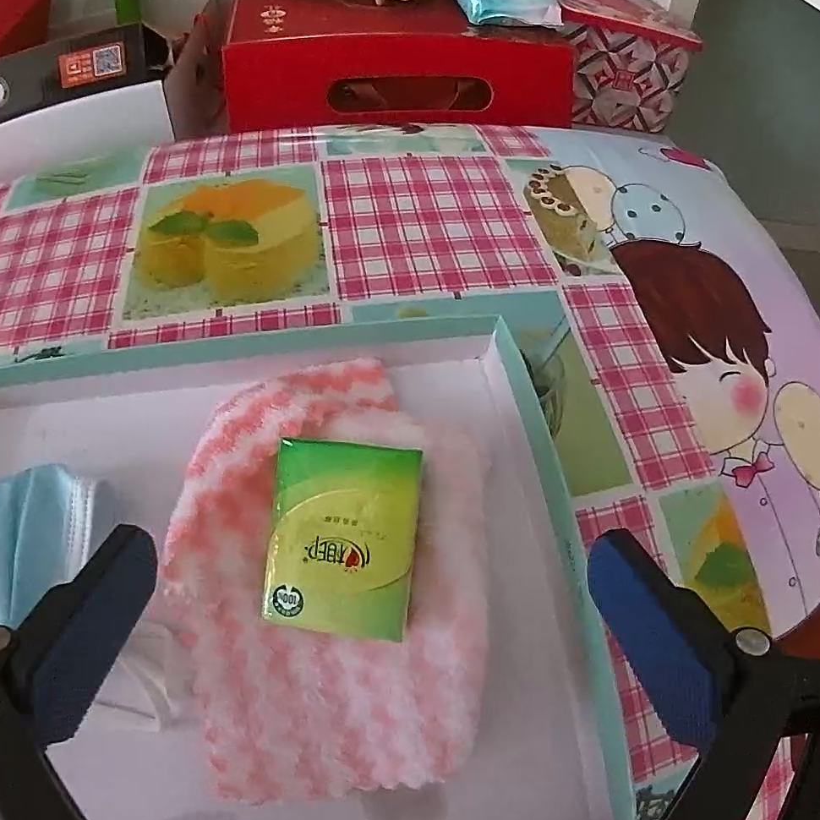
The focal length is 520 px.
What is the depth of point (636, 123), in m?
0.532
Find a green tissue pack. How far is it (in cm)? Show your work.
Location: (347, 504)
Edges: (272, 531), (414, 546)
Size in the image = √((414 − 272)² + (546 − 531)²) = 143 px
Real size ≈ 4.6 cm
Depth = focal length × real size ÷ size in the image = 520 × 4.6 ÷ 143 = 16.7 cm
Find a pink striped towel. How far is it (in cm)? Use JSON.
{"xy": [304, 713], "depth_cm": 15.6}
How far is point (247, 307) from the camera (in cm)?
26.3
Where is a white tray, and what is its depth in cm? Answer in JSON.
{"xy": [538, 801], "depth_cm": 13.9}
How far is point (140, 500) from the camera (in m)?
0.204
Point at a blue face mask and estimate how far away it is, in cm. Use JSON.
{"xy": [41, 515], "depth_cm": 17.5}
